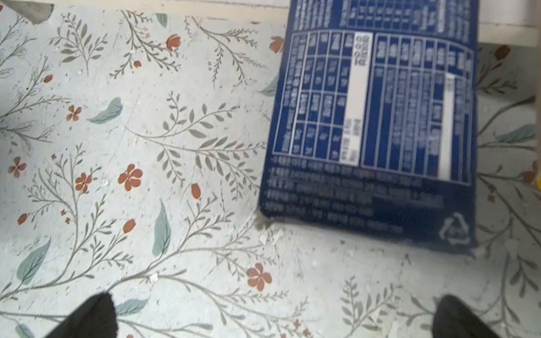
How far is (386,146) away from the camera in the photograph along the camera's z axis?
110mm

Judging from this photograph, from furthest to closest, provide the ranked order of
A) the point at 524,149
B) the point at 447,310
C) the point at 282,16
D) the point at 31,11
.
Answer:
the point at 31,11 > the point at 524,149 > the point at 282,16 > the point at 447,310

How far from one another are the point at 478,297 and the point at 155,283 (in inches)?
7.18

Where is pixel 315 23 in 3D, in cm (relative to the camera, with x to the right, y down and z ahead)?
(1.6, -4.9, 12.1)

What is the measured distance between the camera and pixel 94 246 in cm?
24.0

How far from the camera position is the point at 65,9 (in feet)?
0.896

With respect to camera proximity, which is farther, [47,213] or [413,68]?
[47,213]

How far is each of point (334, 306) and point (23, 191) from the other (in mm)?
224

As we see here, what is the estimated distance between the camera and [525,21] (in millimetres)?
141

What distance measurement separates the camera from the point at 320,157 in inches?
4.45

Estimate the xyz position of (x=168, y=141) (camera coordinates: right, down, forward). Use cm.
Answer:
(-6.9, -1.9, 23.9)

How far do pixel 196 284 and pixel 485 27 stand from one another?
19.9cm

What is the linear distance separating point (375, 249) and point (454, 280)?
0.042 meters

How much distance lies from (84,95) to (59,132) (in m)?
0.030

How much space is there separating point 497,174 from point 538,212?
26mm

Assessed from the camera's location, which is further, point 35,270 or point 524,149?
point 35,270

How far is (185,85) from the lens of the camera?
24.2 cm

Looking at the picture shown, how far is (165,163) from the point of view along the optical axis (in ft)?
0.780

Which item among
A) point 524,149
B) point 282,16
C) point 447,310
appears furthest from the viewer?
point 524,149

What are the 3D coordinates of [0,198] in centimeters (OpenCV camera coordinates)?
(-19.3, 1.8, 26.0)

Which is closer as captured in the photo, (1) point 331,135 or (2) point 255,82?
(1) point 331,135

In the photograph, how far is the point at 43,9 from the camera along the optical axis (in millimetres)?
270

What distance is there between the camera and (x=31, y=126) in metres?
0.264
